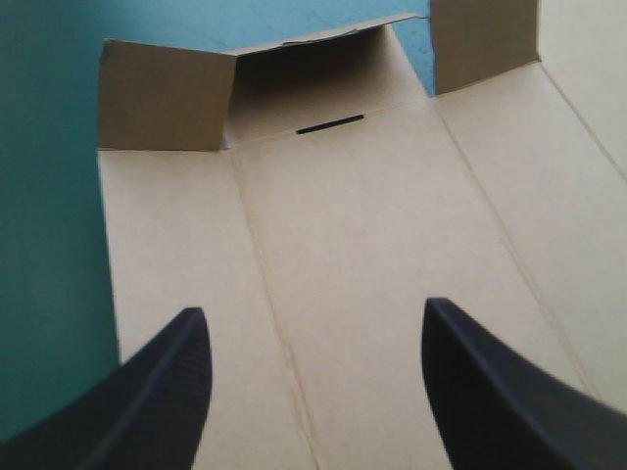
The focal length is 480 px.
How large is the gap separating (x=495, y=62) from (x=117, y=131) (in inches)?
12.48

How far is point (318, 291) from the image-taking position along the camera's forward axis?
0.340 metres

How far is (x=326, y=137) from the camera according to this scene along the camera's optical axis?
40.5 cm

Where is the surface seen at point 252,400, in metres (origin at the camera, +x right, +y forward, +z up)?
(-0.036, 0.308, -0.121)

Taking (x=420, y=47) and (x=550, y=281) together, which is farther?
(x=420, y=47)

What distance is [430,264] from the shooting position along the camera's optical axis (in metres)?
0.346

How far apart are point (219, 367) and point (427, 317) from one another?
0.237m

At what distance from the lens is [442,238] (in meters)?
0.355

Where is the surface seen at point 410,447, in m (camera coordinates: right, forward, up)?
(0.060, 0.291, -0.142)

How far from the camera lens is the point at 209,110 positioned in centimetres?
37.8

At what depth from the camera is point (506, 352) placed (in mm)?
90

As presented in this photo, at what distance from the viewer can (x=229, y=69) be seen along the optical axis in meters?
0.356

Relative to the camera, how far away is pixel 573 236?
13.81 inches

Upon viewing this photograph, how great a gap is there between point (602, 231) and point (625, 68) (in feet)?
0.558

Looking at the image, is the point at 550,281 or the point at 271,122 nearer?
the point at 550,281

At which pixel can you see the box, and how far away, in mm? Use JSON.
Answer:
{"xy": [372, 225], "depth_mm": 363}

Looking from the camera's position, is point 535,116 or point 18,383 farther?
point 535,116

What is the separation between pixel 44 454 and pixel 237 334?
272mm
